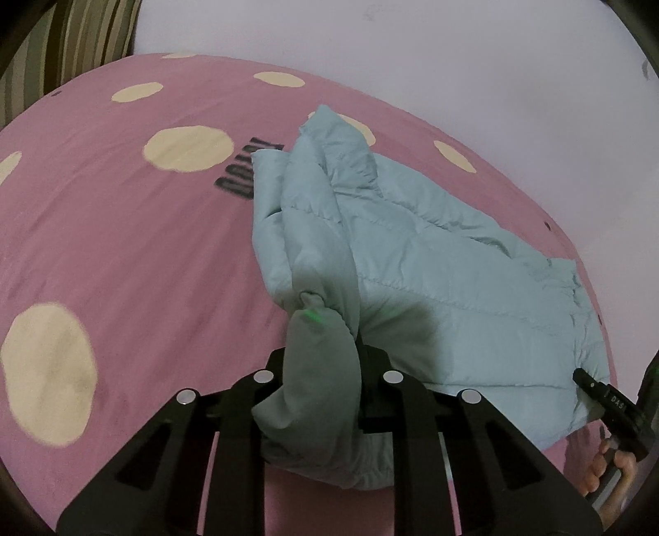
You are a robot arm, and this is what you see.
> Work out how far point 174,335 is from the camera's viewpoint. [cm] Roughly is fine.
13 centimeters
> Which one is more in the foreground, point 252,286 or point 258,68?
Point 252,286
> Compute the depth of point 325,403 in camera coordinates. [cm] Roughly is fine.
6 centimeters
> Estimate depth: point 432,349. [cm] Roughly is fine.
15 centimeters
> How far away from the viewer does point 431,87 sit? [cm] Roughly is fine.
47 centimeters
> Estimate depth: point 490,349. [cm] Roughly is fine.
16 centimeters
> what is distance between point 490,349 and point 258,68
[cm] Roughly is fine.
66 centimeters
